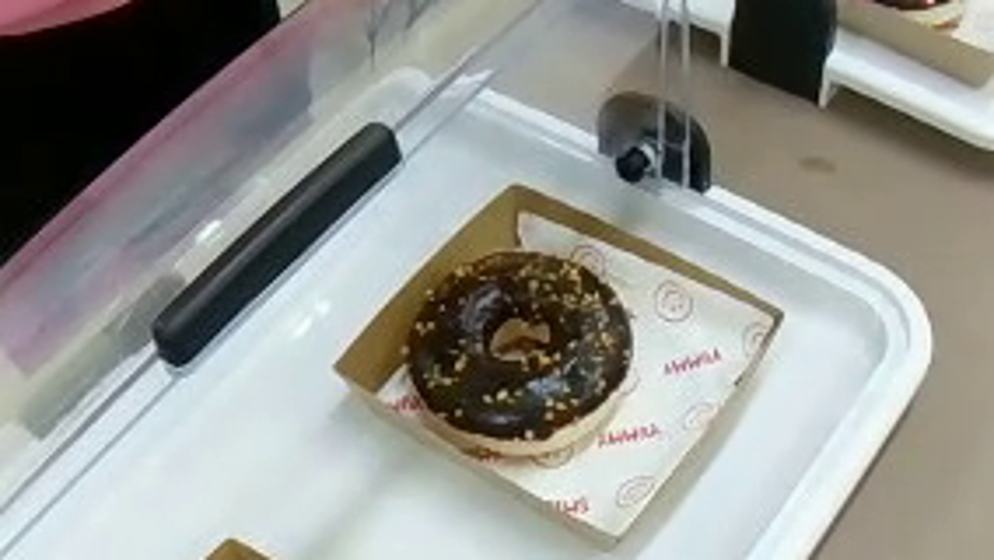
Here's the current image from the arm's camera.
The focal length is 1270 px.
1. Sorting detections by x ascending, would the white display tray at pixel (x=246, y=446) come before or after an object sitting exactly at the image centre?
Options: before | after
before
2. Relative to the white display tray at pixel (x=246, y=446), is steering to the left a move away from or toward it?
Options: toward | away from
toward
